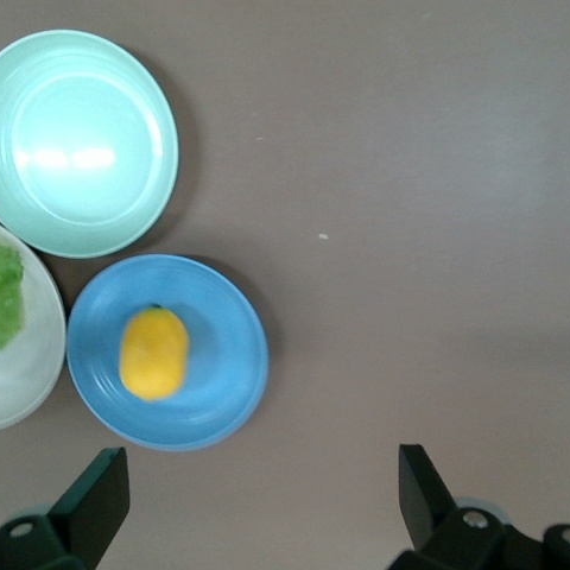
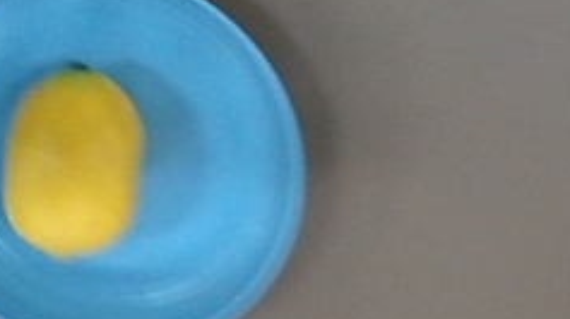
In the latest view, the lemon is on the left.
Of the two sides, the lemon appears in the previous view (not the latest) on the left.
